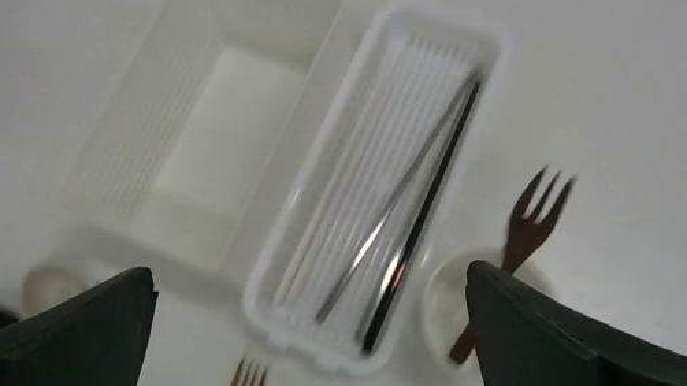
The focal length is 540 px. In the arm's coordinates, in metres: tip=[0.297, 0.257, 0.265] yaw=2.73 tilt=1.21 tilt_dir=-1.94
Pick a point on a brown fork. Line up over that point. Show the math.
Brown fork: pixel (531, 230)
Where the gripper would land: (359, 345)
Gap right in the picture ≈ 0.099 m
Gap up in the picture ≈ 0.050 m
Picture right, in the arm's axes = (cos(yaw), sin(yaw)) = (cos(2.73), sin(2.73)) = (-0.916, 0.400)
Picture up, in the arm's axes = (-sin(yaw), cos(yaw)) = (-0.400, -0.916)
Move = gap right × picture right + gap up × picture up = 0.099 × (-0.916, 0.400) + 0.050 × (-0.400, -0.916) = (-0.111, -0.006) m
Goal = tip + move = (0.297, 0.257) + (-0.111, -0.006) = (0.186, 0.251) m
Distance to move = √((-0.111)² + (-0.006)²) = 0.111 m
Lined up before the move (within 0.02 m)? 0.111 ≥ 0.02, so no
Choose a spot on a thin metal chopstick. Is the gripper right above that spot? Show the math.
Thin metal chopstick: pixel (472, 80)
Where the gripper would land: (359, 345)
Gap right in the picture ≈ 0.095 m
Gap up in the picture ≈ 0.201 m
Picture right, in the arm's axes = (cos(yaw), sin(yaw)) = (cos(2.73), sin(2.73)) = (-0.916, 0.400)
Picture up, in the arm's axes = (-sin(yaw), cos(yaw)) = (-0.400, -0.916)
Move = gap right × picture right + gap up × picture up = 0.095 × (-0.916, 0.400) + 0.201 × (-0.400, -0.916) = (-0.167, -0.146) m
Goal = tip + move = (0.297, 0.257) + (-0.167, -0.146) = (0.130, 0.111) m
Distance to move = √((-0.167)² + (-0.146)²) = 0.222 m
Lined up (within 0.02 m)? 0.222 ≥ 0.02, so no
